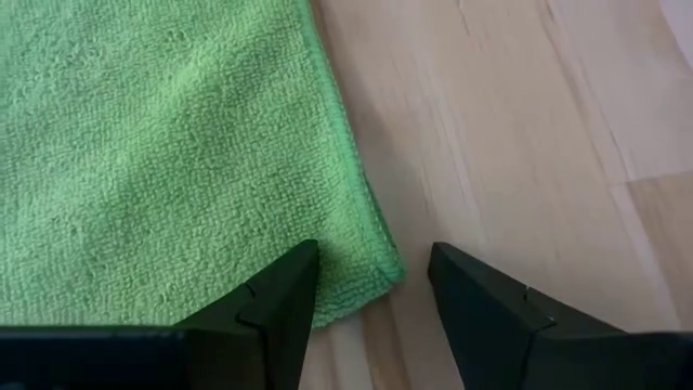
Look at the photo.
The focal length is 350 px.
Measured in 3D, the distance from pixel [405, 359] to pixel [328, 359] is 2 cm.
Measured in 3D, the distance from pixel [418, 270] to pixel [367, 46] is 7 cm.
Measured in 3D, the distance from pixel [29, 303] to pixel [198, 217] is 6 cm.
